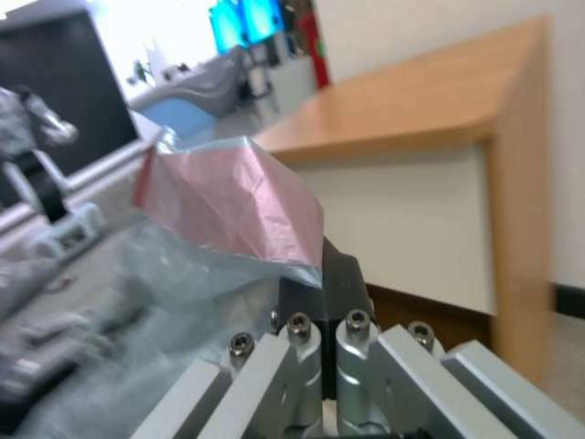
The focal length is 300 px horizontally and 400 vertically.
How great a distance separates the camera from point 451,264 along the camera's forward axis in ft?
1.118

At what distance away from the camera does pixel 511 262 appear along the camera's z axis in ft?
1.004

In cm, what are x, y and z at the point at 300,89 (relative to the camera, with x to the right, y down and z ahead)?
(2.8, -36.1, 109.9)

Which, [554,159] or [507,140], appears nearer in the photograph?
[507,140]

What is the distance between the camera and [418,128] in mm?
302

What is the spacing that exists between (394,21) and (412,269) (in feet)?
1.394

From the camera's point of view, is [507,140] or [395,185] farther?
[395,185]

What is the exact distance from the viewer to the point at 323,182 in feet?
1.358

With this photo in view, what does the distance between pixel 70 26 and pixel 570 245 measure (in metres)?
6.604

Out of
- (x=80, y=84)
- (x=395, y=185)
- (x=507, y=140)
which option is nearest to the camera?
(x=507, y=140)

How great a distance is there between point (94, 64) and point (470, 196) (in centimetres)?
642.7

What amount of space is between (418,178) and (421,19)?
15.17 inches

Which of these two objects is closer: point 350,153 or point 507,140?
point 507,140

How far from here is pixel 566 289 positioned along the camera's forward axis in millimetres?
607

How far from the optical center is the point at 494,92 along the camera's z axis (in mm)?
292

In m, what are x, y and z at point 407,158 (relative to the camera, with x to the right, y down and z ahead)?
(0.123, -0.050, 0.317)

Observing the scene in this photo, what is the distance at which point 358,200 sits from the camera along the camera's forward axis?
0.390 meters

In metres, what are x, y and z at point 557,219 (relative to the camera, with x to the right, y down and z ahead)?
(0.510, 0.000, 0.569)

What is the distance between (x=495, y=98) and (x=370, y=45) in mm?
431

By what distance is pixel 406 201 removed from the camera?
0.343 m

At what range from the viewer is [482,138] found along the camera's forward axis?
260mm

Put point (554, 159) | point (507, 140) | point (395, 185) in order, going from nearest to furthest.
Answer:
point (507, 140) < point (395, 185) < point (554, 159)

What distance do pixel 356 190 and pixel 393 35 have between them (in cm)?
37.6
